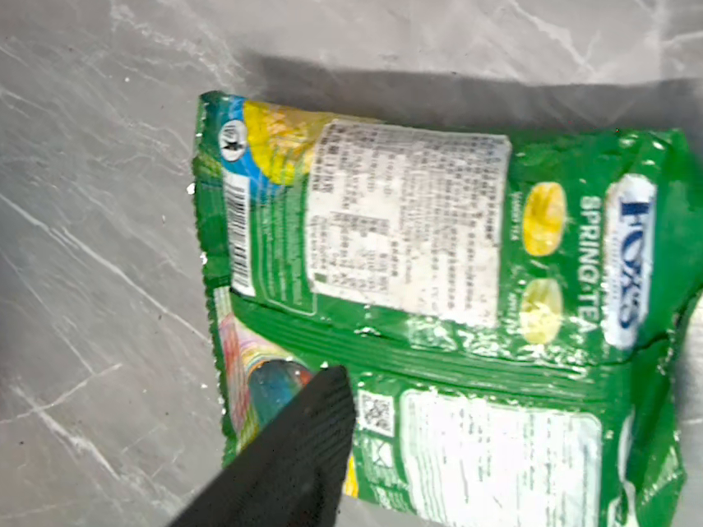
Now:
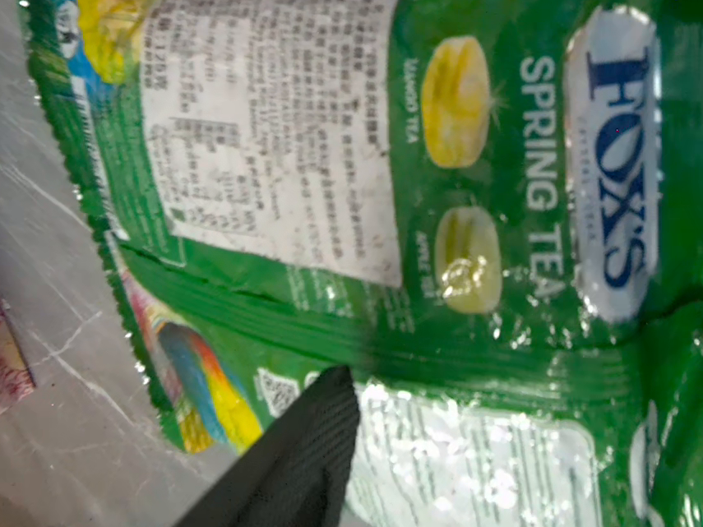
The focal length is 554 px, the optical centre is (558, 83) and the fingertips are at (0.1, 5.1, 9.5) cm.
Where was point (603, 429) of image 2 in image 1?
[607, 419]
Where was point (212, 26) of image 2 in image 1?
[375, 156]
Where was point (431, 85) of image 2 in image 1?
[529, 208]
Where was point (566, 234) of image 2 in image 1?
[600, 296]
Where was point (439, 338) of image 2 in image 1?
[513, 361]
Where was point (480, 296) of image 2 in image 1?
[544, 333]
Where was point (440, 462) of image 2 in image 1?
[497, 448]
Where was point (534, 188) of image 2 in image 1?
[584, 269]
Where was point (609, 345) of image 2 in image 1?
[617, 363]
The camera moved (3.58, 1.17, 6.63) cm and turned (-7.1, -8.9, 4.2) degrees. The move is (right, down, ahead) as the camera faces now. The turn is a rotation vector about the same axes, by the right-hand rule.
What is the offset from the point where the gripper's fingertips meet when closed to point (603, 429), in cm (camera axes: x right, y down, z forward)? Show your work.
In image 1: (607, 419)
Lens distortion: small
Without the rotation = (607, 419) rotated by (7.1, 8.9, -4.2) degrees = (711, 332)
Disparity in x = 711 - 603 = 108 px
Pixels from centre = 711 - 558 = 153 px
Depth = (focal length * move right - pixels from centre * move ahead) / disparity = (554 * 3.58 - 153 * 6.63) / 108 = (1983.32 - 1014.39) / 108 = 968.93 / 108 = 9.0 cm
Right of the camera ≈ 0.7 cm
Down from the camera ≈ 5.2 cm
Offset = (right, down, depth) - fingertips = (0.7, 5.2, 9.0) - (0.1, 5.1, 9.5) = (0.6, 0.1, -0.5) cm
Is that point where the fingertips would close? yes
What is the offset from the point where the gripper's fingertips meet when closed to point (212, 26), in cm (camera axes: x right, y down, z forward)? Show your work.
In image 1: (375, 156)
Lens distortion: small
Without the rotation = (375, 156) rotated by (7.1, 8.9, -4.2) degrees = (471, 95)
Disparity in x = 471 - 212 = 259 px
Pixels from centre = 471 - 558 = -87 px
Depth = (focal length * move right - pixels from centre * move ahead) / disparity = (554 * 3.58 - (-87) * 6.63) / 259 = (1983.32 - (-576.81)) / 259 = 2560.13 / 259 = 9.9 cm
Right of the camera = (x - centre x) * depth / focal length = (212 - 558) * 9.9 / 554 = -6.2 cm
Down from the camera = (y - centre y) * depth / focal length = (26 - 83) * 9.9 / 554 = -1.0 cm
Offset = (right, down, depth) - fingertips = (-6.2, -1.0, 9.9) - (0.1, 5.1, 9.5) = (-6.3, -6.1, 0.4) cm
Is that point where the fingertips would close? no
